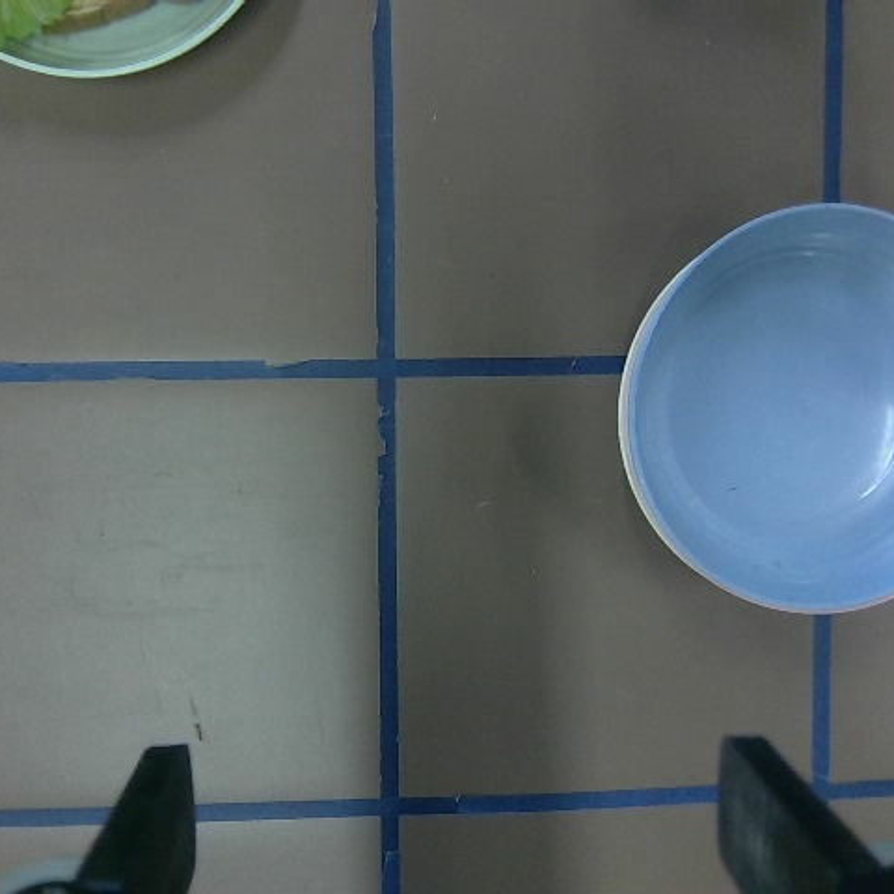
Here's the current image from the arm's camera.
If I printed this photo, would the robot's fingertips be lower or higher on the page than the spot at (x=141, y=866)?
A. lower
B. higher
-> B
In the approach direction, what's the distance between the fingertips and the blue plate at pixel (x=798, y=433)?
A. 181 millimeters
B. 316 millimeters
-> B
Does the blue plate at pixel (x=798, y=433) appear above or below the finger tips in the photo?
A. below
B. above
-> B
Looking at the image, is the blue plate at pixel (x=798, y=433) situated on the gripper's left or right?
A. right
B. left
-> A
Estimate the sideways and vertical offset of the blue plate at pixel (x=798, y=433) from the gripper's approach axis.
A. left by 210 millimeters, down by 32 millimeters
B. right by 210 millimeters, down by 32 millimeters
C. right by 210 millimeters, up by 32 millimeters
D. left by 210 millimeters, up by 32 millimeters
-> C
